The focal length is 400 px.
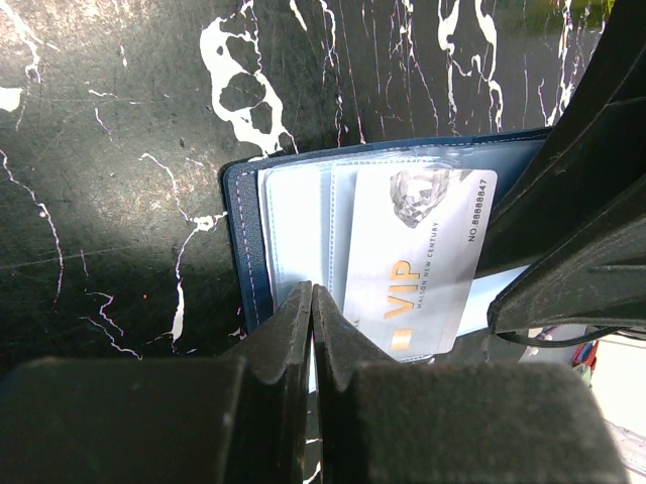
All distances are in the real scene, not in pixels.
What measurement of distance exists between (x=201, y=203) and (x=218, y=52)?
0.045 m

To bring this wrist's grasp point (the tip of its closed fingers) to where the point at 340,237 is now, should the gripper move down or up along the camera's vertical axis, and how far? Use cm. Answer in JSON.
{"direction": "up", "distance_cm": 2.1}

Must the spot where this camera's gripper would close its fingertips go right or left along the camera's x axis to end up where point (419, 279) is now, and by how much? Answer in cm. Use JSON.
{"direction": "right", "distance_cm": 4.3}

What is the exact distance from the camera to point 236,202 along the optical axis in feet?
0.425

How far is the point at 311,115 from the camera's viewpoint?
14.8 centimetres

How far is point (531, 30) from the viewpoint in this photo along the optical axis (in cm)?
26.5

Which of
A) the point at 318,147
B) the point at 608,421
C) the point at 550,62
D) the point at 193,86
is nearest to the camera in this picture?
the point at 193,86

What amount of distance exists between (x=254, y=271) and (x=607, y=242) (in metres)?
0.115

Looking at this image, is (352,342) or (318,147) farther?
(318,147)

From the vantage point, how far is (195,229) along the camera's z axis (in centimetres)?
12.5

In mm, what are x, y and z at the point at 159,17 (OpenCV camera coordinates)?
(-42, -61, 104)

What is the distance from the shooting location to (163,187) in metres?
0.115

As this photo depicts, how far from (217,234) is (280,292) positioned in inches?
1.29

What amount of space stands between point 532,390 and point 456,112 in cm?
21.4

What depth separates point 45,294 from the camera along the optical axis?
100 mm

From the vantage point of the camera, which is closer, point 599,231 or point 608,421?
point 599,231

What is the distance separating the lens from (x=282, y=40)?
0.432 feet

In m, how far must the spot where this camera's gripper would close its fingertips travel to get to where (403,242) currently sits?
0.040

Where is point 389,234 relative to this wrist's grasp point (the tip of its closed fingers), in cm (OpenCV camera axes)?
(2.9, -2.2, -0.2)

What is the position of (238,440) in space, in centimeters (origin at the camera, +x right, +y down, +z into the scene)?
(-0.6, 1.6, 3.2)

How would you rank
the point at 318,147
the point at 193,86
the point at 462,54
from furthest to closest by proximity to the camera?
the point at 462,54 → the point at 318,147 → the point at 193,86

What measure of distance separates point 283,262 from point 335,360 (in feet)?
0.228

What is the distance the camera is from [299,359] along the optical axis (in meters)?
0.080

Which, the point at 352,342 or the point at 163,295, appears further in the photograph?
the point at 163,295

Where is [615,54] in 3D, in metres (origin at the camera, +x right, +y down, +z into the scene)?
(0.106, -0.068, 0.139)

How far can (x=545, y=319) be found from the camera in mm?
137

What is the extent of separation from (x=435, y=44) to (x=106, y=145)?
0.531 ft
